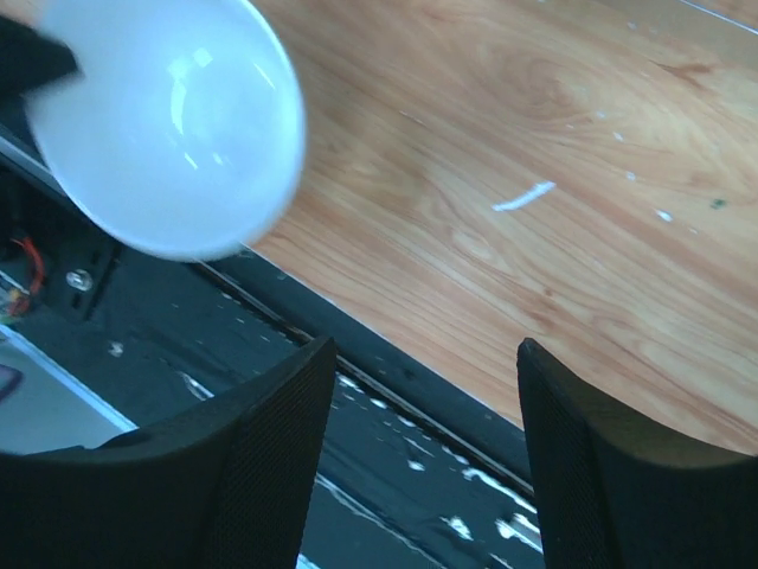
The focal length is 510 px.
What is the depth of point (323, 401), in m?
0.134
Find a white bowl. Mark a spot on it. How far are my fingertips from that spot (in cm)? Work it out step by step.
Where the fingertips would meet: at (424, 348), depth ≈ 14.9 cm
White bowl: at (168, 133), depth ≈ 22.7 cm
Ahead = object depth - fingertip depth = 22.7 - 14.9 = 7.8 cm
Right of the fingertips ≈ -11.8 cm
Down from the fingertips ≈ -8.6 cm
Distance = √(ahead² + right² + down²) = √(7.8² + (-11.8)² + (-8.6)²) = 16.6 cm
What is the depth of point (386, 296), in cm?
29.7
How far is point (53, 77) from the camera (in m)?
0.203
